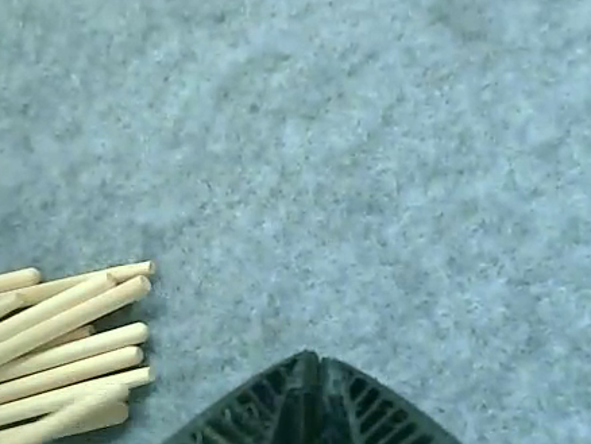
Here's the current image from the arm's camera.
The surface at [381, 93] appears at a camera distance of 0.179 m.
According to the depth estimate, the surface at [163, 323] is 0.176 m from the camera.
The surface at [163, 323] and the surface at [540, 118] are 0.119 m apart.
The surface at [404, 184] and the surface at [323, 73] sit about 0.046 m from each other.
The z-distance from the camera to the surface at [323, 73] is 0.188 m.
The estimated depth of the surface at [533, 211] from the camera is 0.153 m.
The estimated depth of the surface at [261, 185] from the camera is 0.181 m.
